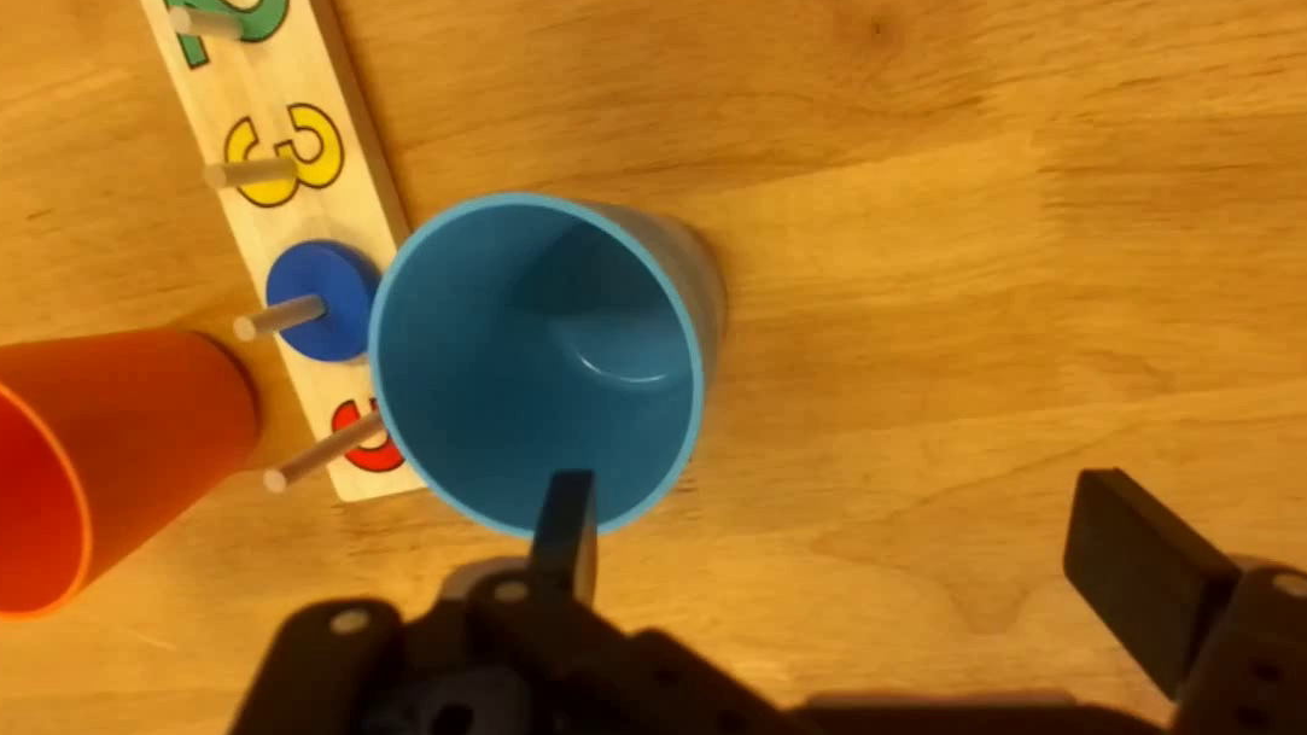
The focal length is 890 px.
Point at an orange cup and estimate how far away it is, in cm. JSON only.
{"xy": [165, 425], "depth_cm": 26.8}
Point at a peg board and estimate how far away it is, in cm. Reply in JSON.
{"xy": [263, 194], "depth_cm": 27.5}
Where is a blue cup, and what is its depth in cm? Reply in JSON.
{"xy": [484, 351], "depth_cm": 24.0}
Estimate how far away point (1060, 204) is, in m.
0.24
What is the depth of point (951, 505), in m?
0.27
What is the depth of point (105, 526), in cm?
24.3
